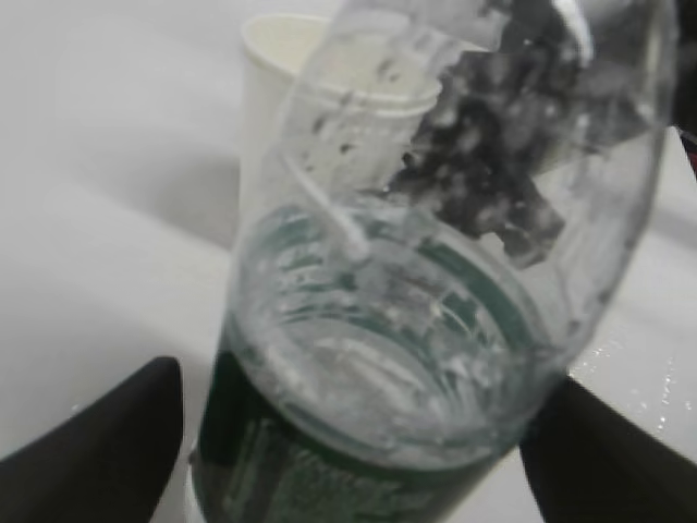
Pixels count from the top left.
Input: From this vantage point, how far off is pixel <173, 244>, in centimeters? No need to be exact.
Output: 21 cm
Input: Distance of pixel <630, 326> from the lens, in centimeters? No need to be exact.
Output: 26 cm
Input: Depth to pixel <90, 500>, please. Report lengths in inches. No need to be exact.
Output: 3 in
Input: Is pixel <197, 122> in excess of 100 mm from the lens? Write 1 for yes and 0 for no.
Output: 1
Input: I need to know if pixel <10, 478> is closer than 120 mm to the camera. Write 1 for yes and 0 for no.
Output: 1
